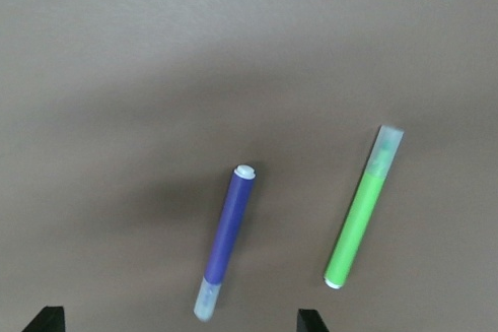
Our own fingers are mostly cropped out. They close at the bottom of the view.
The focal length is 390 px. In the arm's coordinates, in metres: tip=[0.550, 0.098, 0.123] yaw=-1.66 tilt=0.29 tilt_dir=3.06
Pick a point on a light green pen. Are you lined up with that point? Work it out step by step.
Light green pen: pixel (389, 136)
Where the gripper would land: (192, 185)
Offset right in the image ≈ 0.139 m
Offset up in the image ≈ 0.036 m
Image right, in the arm's axes = (cos(yaw), sin(yaw)) = (cos(-1.66), sin(-1.66)) = (-0.089, -0.996)
Image up, in the arm's axes = (-sin(yaw), cos(yaw)) = (0.996, -0.089)
Move = offset right × image right + offset up × image up = 0.139 × (-0.089, -0.996) + 0.036 × (0.996, -0.089) = (0.023, -0.142) m
New position = tip + move = (0.550, 0.098) + (0.023, -0.142) = (0.573, -0.044) m
Length of the move = √(0.023² + (-0.142)²) = 0.144 m
Lined up (within 0.02 m)? 0.144 ≥ 0.02, so no
